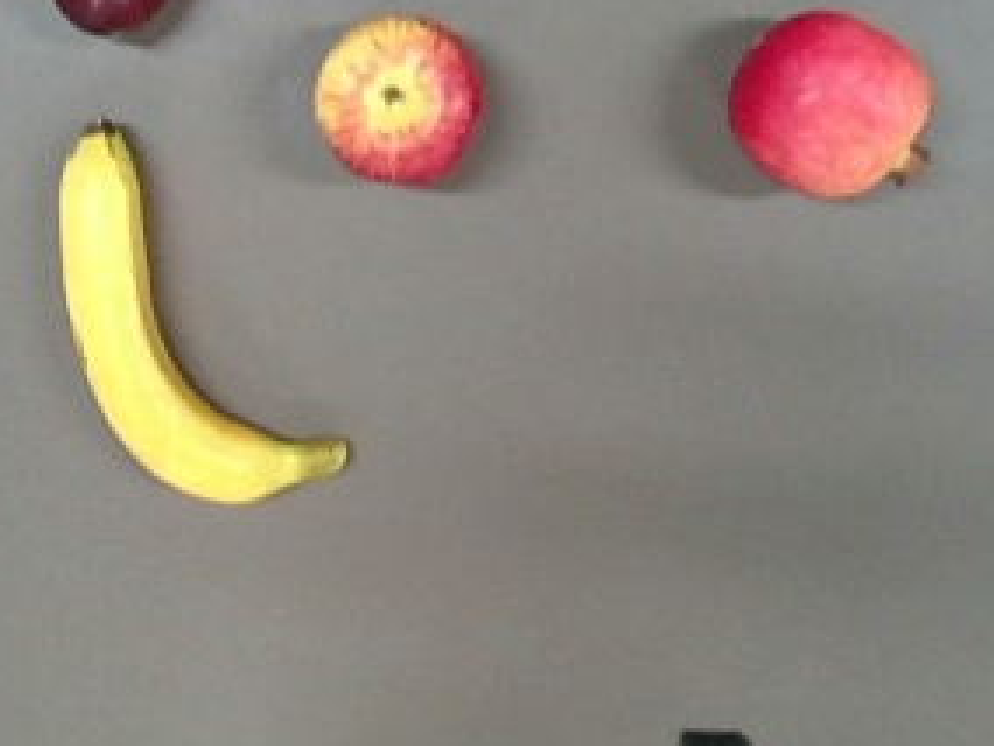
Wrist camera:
After a quarter turn to the left, which edge would the banana be closer to, the bottom or top?
bottom

To push the banana closer to the apple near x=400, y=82, which way in the camera image should the gripper shove it, left or right?
right

